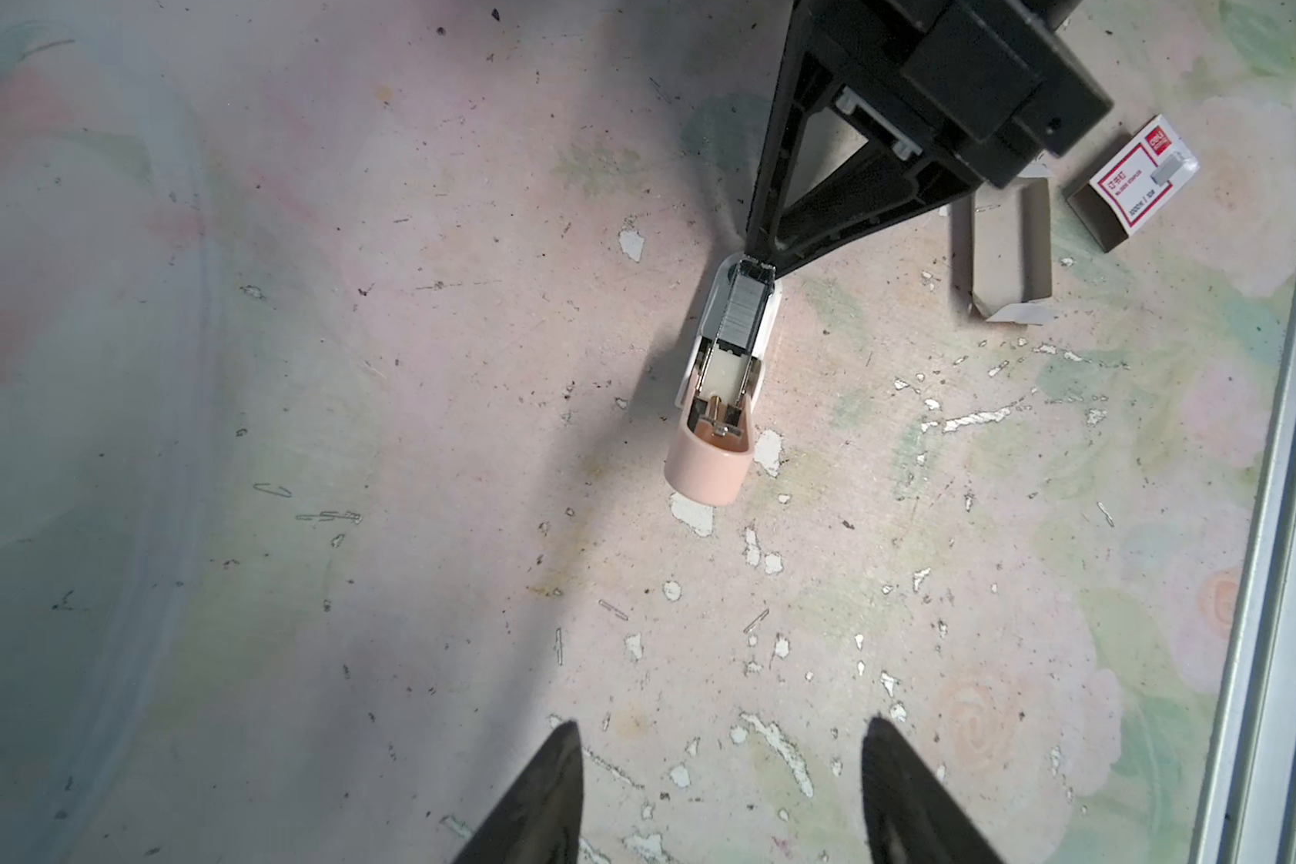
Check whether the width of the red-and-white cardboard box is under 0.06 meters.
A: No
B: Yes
B
